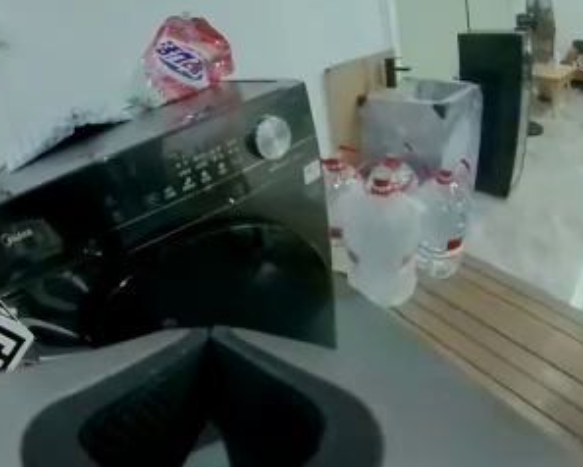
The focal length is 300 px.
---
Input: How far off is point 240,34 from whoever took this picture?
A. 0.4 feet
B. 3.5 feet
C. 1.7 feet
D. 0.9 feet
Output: B.
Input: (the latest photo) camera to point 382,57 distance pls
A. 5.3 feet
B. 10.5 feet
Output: A.
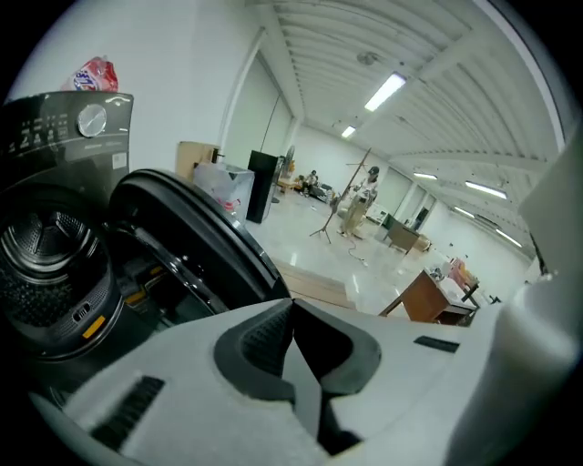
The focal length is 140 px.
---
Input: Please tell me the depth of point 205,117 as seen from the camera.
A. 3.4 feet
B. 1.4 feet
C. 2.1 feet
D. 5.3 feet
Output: A.
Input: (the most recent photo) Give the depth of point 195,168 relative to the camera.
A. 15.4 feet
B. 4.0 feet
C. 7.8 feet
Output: B.
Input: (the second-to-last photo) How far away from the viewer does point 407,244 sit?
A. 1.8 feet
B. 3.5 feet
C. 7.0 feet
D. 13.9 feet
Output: B.
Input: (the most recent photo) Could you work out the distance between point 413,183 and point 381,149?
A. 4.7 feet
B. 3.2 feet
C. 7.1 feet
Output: C.
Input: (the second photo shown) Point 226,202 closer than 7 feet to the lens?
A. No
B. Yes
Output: B.
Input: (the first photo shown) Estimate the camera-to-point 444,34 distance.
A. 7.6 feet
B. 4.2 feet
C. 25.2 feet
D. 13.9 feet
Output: A.
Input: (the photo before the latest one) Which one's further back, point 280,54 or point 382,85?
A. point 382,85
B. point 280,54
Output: A.
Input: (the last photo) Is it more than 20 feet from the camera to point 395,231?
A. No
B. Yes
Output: A.
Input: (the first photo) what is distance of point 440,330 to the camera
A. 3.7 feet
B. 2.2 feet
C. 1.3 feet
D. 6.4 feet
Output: A.
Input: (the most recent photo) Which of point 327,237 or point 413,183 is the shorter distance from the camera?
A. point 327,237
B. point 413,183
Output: A.
